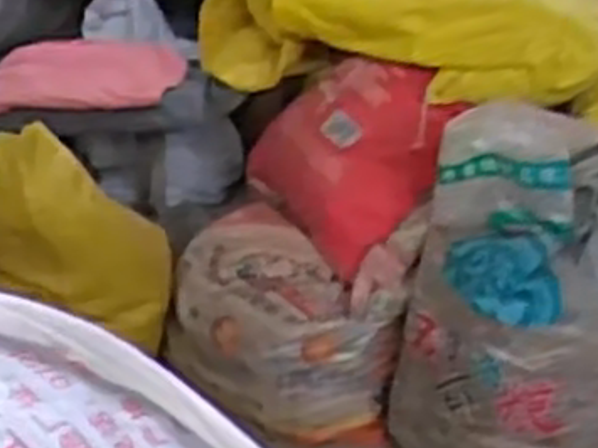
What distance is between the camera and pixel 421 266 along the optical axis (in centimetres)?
154.4

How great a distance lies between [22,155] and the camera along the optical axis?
56.61 inches

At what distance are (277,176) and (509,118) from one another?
477 mm

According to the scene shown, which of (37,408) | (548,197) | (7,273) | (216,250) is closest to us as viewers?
(37,408)

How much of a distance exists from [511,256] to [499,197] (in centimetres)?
6.8

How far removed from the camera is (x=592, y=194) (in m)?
1.41

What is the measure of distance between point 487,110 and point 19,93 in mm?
906

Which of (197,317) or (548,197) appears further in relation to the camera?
(197,317)

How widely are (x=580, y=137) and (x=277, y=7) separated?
41.9 cm

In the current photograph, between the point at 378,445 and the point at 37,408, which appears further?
the point at 378,445

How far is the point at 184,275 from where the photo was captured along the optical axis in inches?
66.63

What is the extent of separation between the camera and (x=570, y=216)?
1.38m

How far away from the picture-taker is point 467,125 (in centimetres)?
136.6

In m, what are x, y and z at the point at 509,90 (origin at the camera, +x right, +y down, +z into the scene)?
(0.252, -0.159, 1.505)

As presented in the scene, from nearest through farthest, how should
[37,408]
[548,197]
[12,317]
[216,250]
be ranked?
1. [37,408]
2. [12,317]
3. [548,197]
4. [216,250]

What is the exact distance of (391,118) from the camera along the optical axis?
1.59 metres

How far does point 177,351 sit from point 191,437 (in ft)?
3.38

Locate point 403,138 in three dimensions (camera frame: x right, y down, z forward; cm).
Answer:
(13.2, -10.6, 157.8)

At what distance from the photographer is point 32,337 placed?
0.70m

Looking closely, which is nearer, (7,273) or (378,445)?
(7,273)

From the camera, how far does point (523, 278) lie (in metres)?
1.37

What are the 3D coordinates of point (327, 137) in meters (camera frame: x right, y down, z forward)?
(0.037, -0.112, 1.621)

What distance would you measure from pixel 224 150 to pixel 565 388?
1.04 meters
